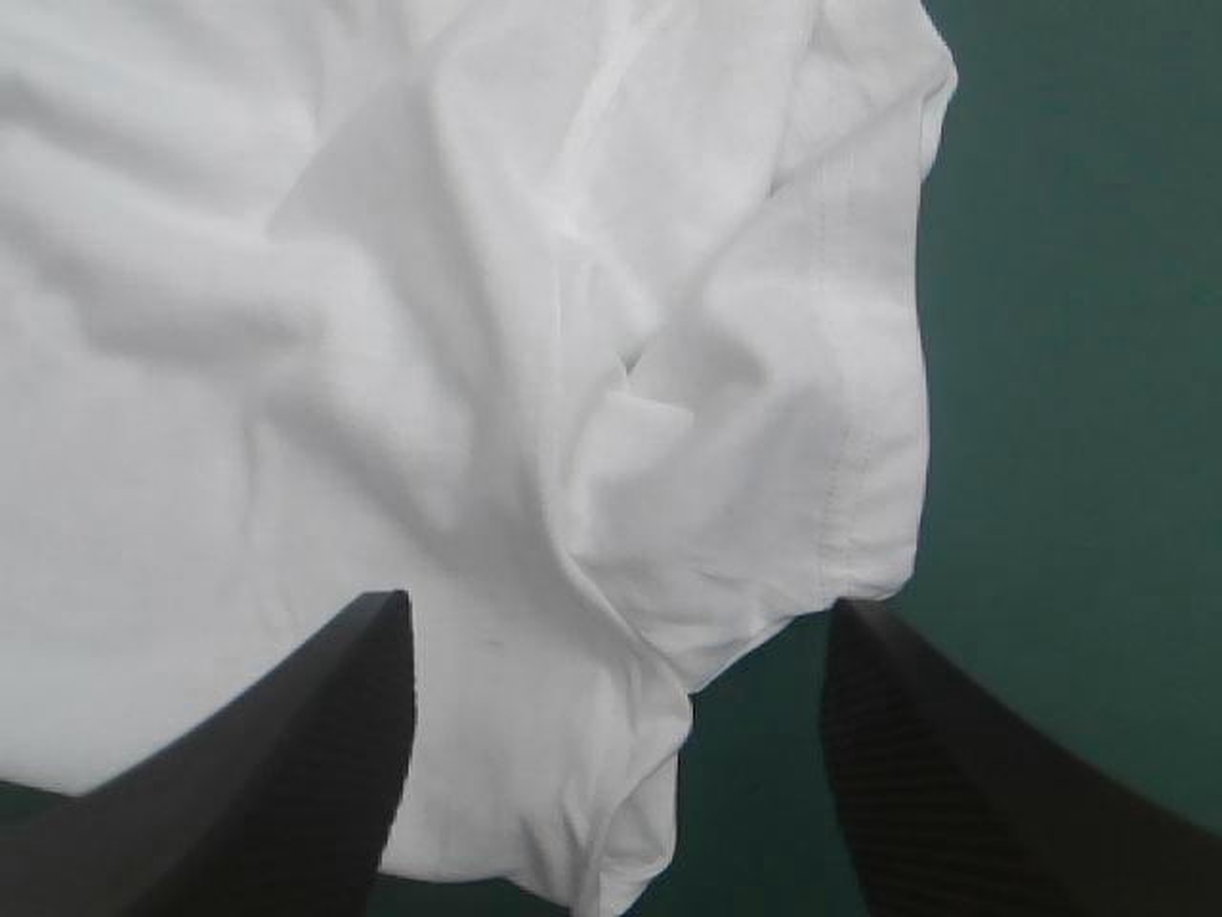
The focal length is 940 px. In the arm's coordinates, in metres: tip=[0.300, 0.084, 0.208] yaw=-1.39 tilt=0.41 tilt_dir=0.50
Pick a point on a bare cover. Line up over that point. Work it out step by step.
Bare cover: pixel (764, 421)
Where the gripper would land: (674, 553)
Offset right in the image ≈ 0.022 m
Offset up in the image ≈ 0.033 m
Image right, in the arm's axes = (cos(yaw), sin(yaw)) = (cos(-1.39), sin(-1.39)) = (0.180, -0.984)
Image up, in the arm's axes = (-sin(yaw), cos(yaw)) = (0.984, 0.180)
Move = offset right × image right + offset up × image up = 0.022 × (0.180, -0.984) + 0.033 × (0.984, 0.180) = (0.036, -0.016) m
Goal = tip + move = (0.300, 0.084) + (0.036, -0.016) = (0.336, 0.068) m
Length of the move = √(0.036² + (-0.016)²) = 0.039 m
Lined up before the move (within 0.02 m)? 0.039 ≥ 0.02, so no
